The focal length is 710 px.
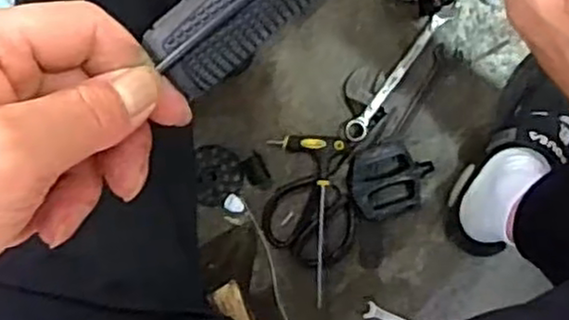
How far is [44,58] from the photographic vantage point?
0.779ft

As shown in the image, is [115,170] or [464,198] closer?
[115,170]

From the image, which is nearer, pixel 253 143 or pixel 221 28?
pixel 221 28

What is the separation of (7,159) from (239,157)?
0.69m

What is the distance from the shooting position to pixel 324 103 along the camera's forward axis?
0.88 metres

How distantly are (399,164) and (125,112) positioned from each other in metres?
0.66

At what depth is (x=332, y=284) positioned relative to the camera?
900 mm

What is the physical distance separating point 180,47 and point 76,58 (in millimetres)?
36

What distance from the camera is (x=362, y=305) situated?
2.962 feet

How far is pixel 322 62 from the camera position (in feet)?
2.84

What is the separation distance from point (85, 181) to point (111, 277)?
296 millimetres

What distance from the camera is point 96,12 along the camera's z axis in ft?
0.81

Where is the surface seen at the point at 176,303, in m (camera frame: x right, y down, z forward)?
(-0.086, 0.114, 0.571)

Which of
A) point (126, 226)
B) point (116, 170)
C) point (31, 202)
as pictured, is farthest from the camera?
point (126, 226)

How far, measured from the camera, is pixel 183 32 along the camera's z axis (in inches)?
10.19

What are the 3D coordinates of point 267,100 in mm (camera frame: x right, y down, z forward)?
(-21, -73, 876)

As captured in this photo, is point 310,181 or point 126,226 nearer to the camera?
point 126,226

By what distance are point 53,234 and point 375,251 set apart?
68.4 cm

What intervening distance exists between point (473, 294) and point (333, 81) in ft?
1.07

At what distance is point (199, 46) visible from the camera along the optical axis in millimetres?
258

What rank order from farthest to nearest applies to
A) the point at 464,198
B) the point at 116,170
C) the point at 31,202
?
the point at 464,198 → the point at 116,170 → the point at 31,202

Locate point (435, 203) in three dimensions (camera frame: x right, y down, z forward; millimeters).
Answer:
(189, 55, 888)

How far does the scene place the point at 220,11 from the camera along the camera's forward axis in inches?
10.15
